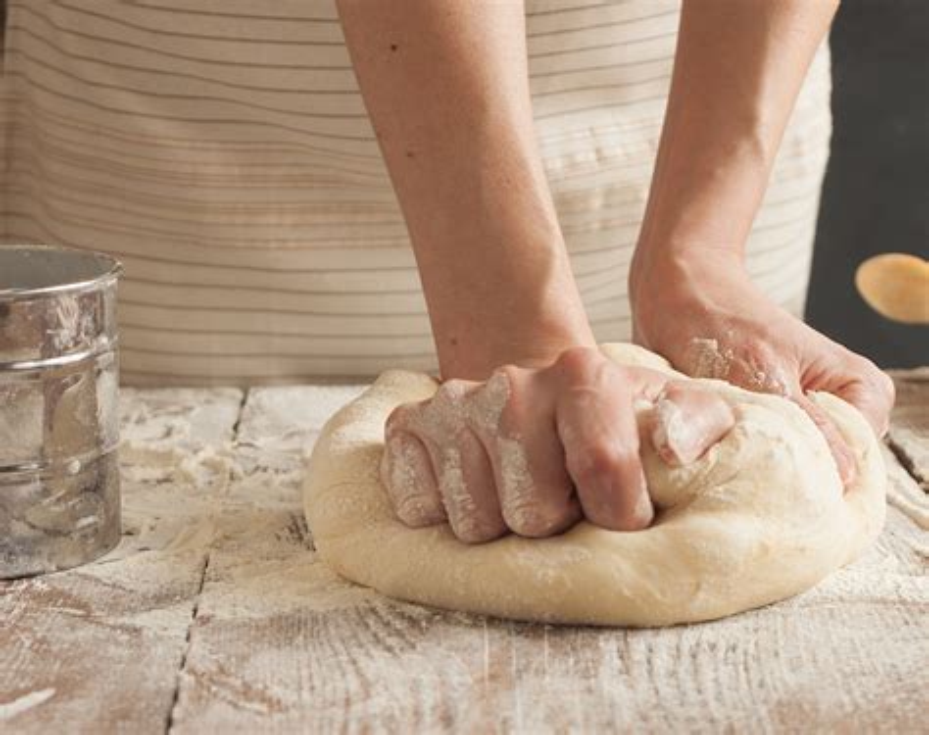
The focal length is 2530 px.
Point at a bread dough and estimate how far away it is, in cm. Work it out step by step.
Pixel: (594, 569)
Opposite edges: (312, 530), (880, 514)
Apparent span = sqrt((880 - 312)^2 + (530 - 514)^2) = 568 px
True span ≈ 26.0 cm
Depth = focal length * true span / apparent span = 2530 * 26.0 / 568 = 115.8 cm
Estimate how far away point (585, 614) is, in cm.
113.7
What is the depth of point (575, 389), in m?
1.140
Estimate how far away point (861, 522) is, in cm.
121.1
